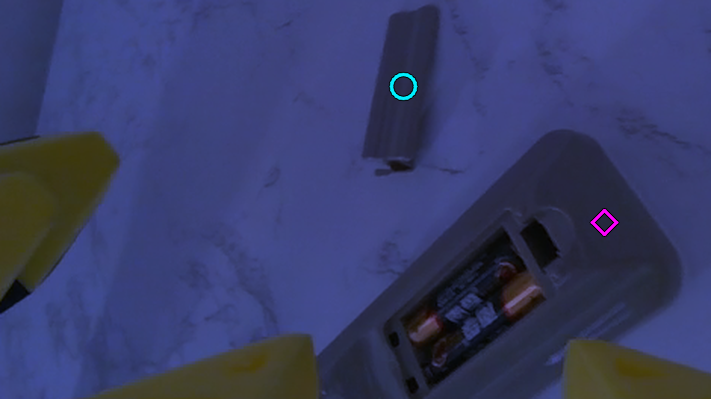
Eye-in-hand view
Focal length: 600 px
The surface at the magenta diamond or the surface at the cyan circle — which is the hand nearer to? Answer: The surface at the magenta diamond.
